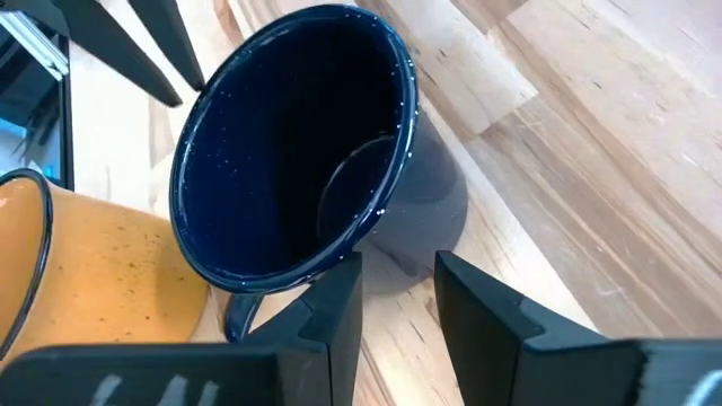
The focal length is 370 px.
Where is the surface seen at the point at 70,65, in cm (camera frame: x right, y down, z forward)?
(-37.4, -17.3, 45.5)

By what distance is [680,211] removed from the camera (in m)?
0.144

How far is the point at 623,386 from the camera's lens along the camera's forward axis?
3.8cm

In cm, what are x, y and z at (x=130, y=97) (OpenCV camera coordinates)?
(-24.0, -10.7, 36.6)

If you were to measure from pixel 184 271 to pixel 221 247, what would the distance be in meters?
0.117

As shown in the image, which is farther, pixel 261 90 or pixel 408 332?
pixel 408 332

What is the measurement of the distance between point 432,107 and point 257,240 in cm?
12.1

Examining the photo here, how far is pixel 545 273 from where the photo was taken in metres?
0.159

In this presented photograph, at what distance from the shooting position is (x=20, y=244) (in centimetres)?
21.4

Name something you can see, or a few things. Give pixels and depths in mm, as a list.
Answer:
- black mug [300, 147]: 172 mm
- wooden table [587, 147]: 165 mm
- amber-brown mug [102, 276]: 176 mm

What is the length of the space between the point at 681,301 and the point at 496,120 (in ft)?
0.354

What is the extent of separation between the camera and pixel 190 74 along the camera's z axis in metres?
0.147

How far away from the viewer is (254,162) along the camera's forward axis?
0.525 feet

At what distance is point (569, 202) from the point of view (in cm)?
16.2

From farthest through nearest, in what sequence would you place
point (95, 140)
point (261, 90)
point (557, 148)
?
1. point (95, 140)
2. point (557, 148)
3. point (261, 90)

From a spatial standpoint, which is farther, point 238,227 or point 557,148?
point 557,148

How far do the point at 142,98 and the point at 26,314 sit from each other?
10.39 inches

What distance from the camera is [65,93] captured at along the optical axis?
17.17 inches
